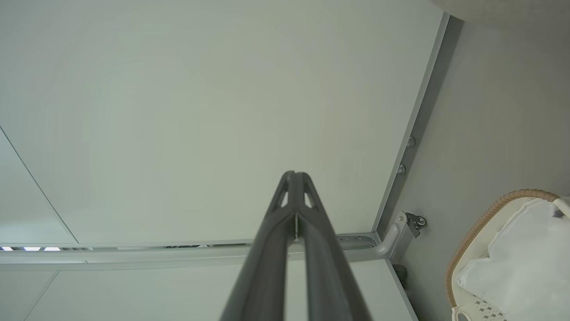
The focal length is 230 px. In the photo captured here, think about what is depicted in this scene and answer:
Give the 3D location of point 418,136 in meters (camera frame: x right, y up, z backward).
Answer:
(0.439, 0.077, -0.727)

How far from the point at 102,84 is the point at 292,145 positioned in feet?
1.66

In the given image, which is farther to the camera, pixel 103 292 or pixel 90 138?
pixel 103 292

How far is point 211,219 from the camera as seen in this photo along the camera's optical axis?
80.6 cm

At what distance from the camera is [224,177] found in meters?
0.72

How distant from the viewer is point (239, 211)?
0.80 meters

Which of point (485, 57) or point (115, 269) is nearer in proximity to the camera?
point (485, 57)

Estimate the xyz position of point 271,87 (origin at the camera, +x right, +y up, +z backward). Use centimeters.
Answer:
(-3.3, 18.8, -58.6)

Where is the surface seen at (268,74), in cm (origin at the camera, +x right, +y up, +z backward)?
(-4.0, 21.5, -56.8)

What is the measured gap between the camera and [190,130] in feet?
2.05

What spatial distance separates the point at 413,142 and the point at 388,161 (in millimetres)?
114

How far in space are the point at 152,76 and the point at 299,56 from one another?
0.36m

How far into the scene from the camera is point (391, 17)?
51.0 centimetres

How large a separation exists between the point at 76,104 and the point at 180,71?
28.3 cm

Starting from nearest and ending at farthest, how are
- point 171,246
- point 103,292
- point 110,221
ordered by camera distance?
1. point 103,292
2. point 110,221
3. point 171,246

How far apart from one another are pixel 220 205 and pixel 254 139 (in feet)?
0.92

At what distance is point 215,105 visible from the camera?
0.60 metres

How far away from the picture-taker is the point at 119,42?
1.634 ft

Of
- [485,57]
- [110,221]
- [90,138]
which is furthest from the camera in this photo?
[110,221]

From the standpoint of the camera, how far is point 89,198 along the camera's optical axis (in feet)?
2.34

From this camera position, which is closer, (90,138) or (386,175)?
(90,138)

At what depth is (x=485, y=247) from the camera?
0.38 meters

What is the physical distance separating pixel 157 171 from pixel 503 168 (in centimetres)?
87.1
